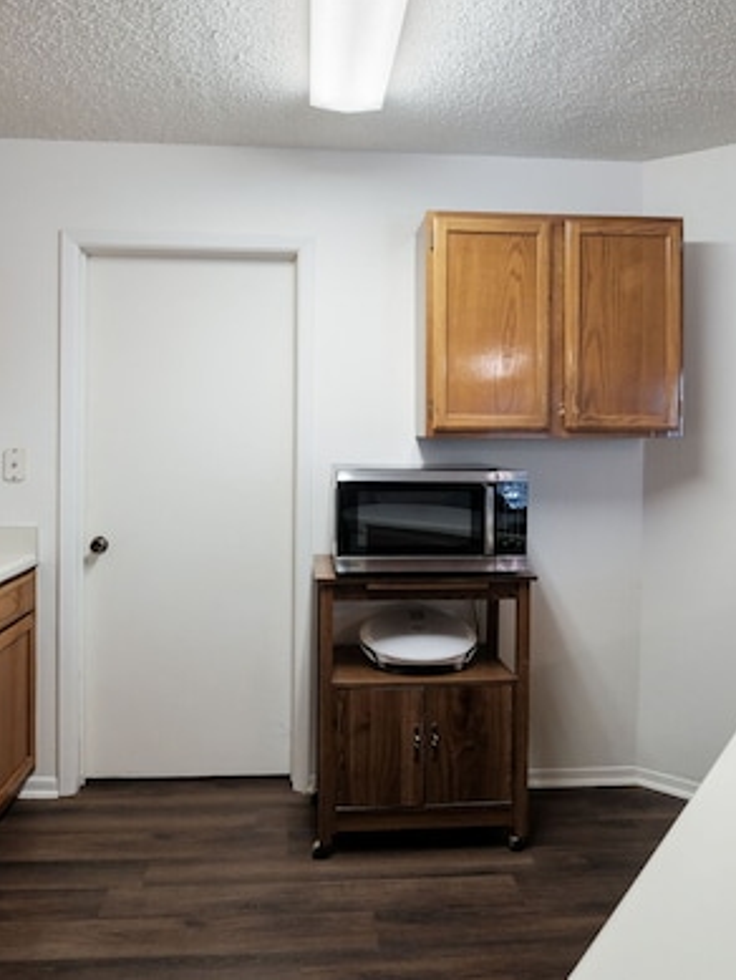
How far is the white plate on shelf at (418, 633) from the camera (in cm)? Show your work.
Edge pixels: (358, 637), (478, 637)
Actual size ≈ 39.6 cm
Apparent size = 478 - 358 = 120 px
Focal length ≈ 660 px
Depth = focal length × actual size / apparent size = 660 × 39.6 / 120 = 217.8 cm
